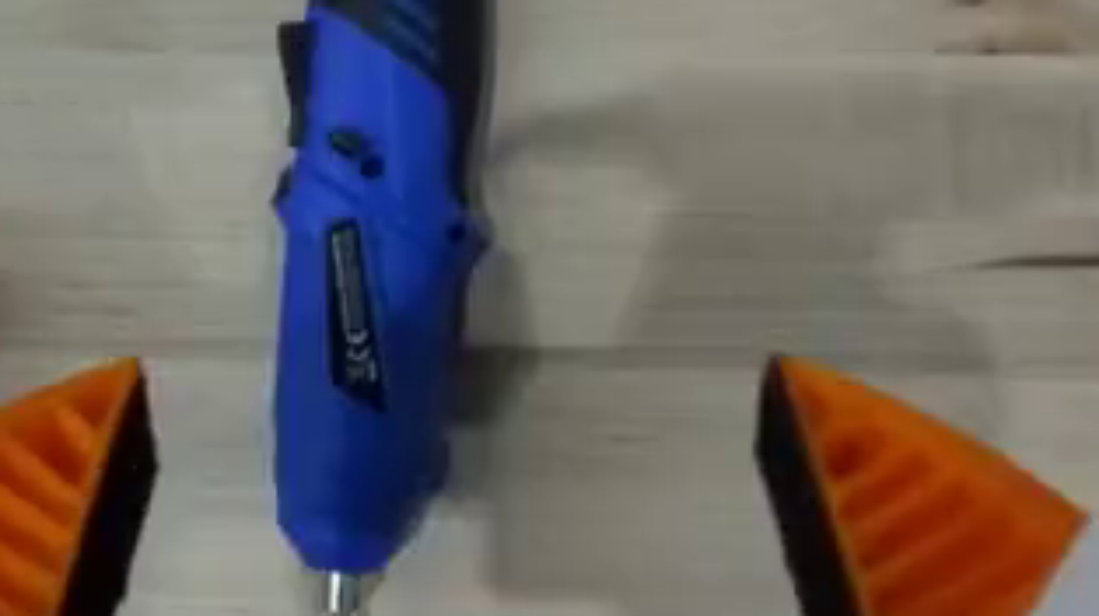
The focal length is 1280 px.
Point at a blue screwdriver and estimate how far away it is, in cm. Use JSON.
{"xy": [390, 47], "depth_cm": 33.6}
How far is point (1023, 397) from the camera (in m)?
0.369
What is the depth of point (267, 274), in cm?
38.0
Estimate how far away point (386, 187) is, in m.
0.336
